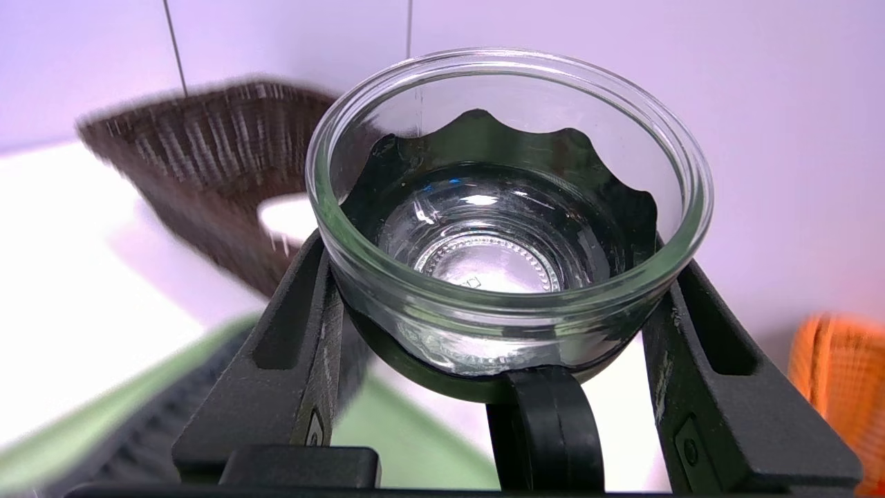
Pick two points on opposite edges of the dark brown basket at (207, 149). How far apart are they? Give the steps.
Actual span: about 19.3 cm
Opposite edges: (83, 142), (290, 192)
Span in the image = sqrt((290 - 83)^2 + (192 - 142)^2) = 213 px
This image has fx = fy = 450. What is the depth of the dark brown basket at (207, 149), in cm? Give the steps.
Depth = focal length * actual span / span in the image = 450 * 19.3 / 213 = 40.8 cm
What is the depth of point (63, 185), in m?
0.491
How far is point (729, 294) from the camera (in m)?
0.303
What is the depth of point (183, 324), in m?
0.340
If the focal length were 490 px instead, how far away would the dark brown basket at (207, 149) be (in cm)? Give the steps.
Depth = focal length * actual span / span in the image = 490 * 19.3 / 213 = 44.4 cm
